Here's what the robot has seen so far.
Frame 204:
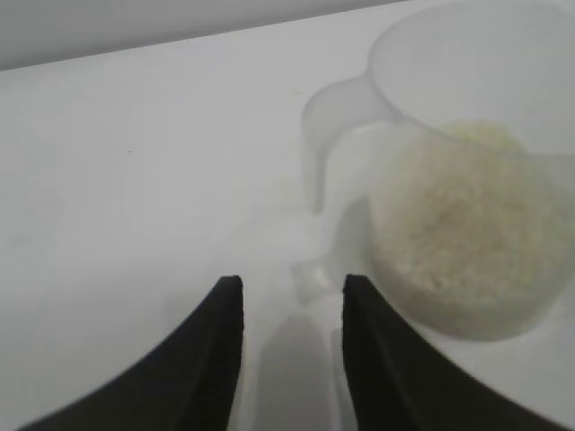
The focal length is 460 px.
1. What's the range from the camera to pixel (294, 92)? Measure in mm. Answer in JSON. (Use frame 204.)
{"value_mm": 255}
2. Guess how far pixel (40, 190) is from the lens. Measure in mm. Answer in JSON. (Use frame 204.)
{"value_mm": 206}
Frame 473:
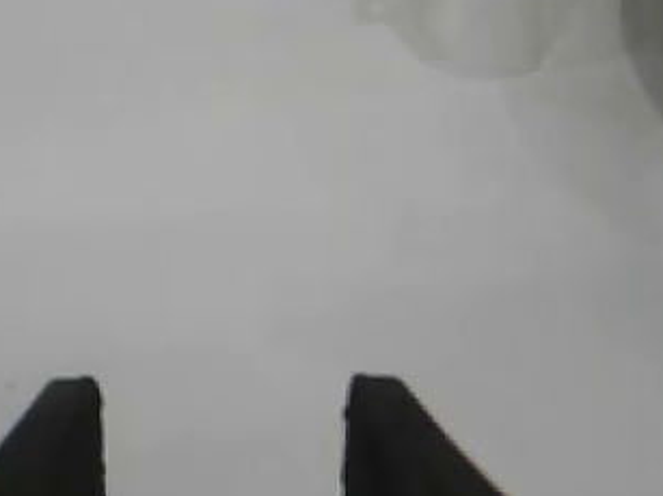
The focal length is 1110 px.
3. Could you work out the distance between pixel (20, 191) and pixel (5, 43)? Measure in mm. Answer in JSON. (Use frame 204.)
{"value_mm": 140}
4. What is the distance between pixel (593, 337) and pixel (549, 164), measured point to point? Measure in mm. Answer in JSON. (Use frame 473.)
{"value_mm": 74}
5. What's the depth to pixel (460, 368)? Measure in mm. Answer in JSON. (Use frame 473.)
{"value_mm": 379}
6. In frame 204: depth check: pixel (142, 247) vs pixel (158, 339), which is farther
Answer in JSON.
{"value": "pixel (142, 247)"}
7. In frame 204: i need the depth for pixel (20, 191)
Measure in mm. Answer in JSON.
{"value_mm": 206}
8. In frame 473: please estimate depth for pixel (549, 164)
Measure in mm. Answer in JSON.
{"value_mm": 429}
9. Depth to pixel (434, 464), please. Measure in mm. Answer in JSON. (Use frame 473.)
{"value_mm": 101}
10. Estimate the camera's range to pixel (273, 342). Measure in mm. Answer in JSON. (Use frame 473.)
{"value_mm": 379}
